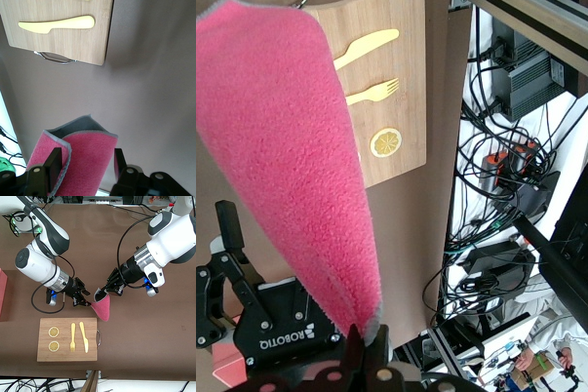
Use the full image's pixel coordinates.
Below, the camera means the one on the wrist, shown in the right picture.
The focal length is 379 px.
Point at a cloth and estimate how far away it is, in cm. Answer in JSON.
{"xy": [283, 151], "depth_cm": 16.6}
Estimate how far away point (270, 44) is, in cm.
17.4
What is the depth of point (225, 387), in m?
0.961
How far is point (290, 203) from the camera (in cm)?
16.5
